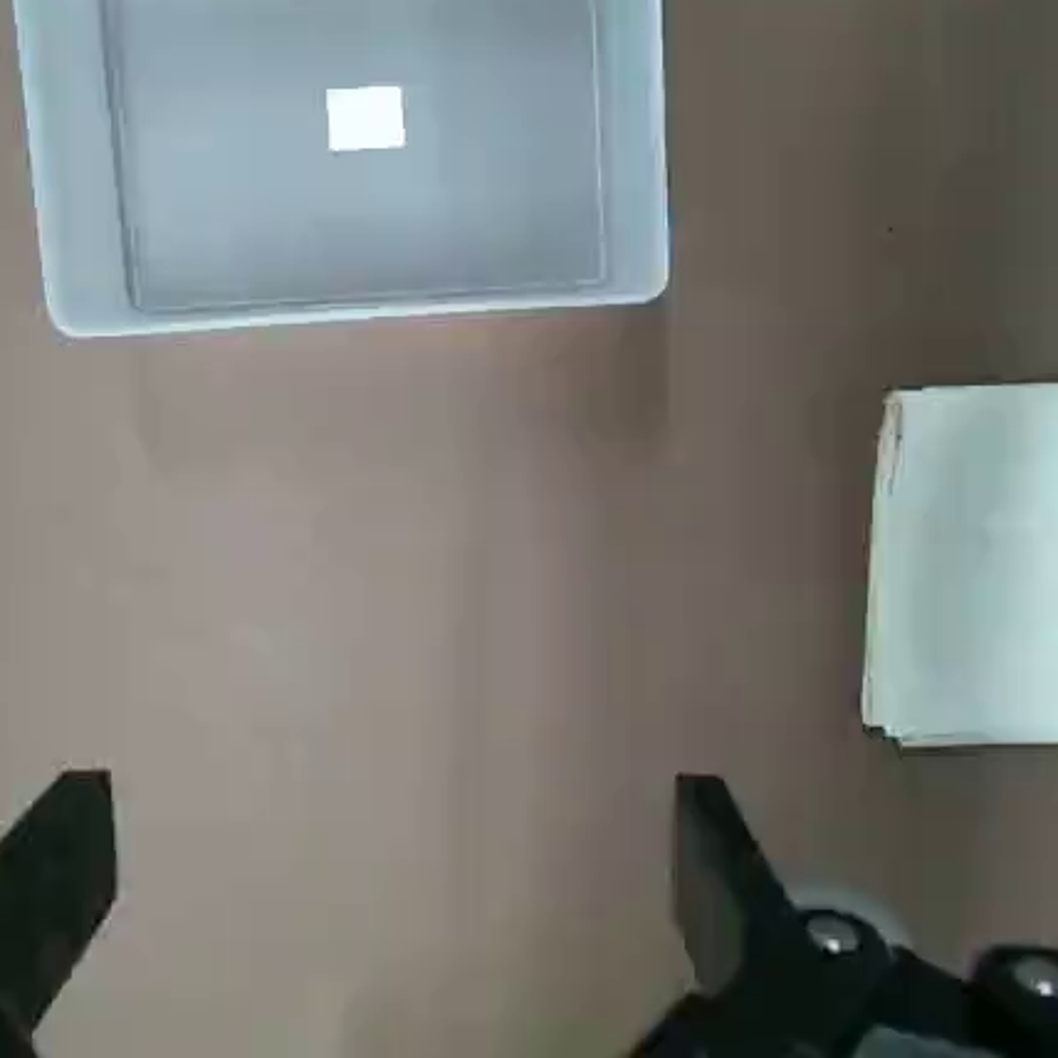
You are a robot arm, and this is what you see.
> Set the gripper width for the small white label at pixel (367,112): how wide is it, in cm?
4.5
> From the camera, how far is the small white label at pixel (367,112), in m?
0.579
